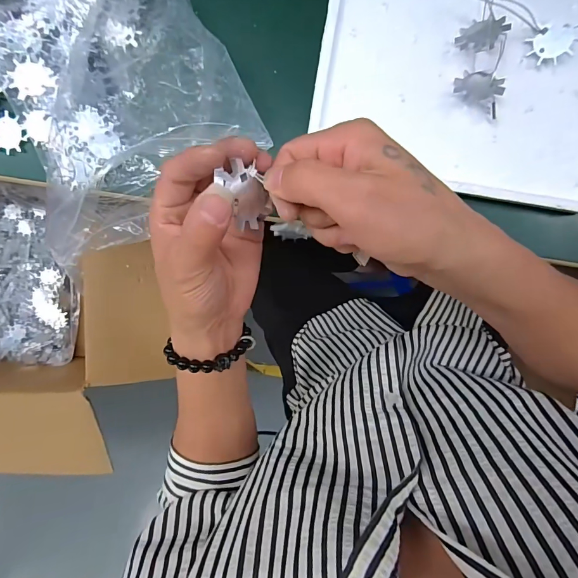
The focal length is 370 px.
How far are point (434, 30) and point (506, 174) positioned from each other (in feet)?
0.473

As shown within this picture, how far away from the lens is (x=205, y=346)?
0.902ft

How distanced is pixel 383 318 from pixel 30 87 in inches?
19.43

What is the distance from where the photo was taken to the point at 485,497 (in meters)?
0.227

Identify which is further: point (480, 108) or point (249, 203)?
point (480, 108)

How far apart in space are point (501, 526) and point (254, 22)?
43.0cm

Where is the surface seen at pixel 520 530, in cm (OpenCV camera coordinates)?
(12.6, 13.0, 20.5)

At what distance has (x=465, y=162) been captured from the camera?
32.7 centimetres

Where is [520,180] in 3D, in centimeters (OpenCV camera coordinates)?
(21.5, -10.2, 32.9)

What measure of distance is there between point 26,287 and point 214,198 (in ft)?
2.400

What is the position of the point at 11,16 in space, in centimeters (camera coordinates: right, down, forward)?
(-25.0, -24.7, 32.2)

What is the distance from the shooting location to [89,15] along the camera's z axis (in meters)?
0.324

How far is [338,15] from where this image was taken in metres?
0.309

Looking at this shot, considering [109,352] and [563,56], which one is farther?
[109,352]

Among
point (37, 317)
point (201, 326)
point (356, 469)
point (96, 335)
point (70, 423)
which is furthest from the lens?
point (70, 423)

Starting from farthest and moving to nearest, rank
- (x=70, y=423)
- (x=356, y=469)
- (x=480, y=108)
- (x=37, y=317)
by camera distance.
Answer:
(x=70, y=423)
(x=37, y=317)
(x=480, y=108)
(x=356, y=469)

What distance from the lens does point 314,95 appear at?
0.320m

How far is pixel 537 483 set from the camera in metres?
0.219

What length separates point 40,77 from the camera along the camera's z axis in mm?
343

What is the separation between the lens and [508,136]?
319 millimetres

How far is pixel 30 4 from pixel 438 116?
384 millimetres

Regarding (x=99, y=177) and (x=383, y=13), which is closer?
(x=383, y=13)

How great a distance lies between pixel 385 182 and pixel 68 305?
0.773 meters
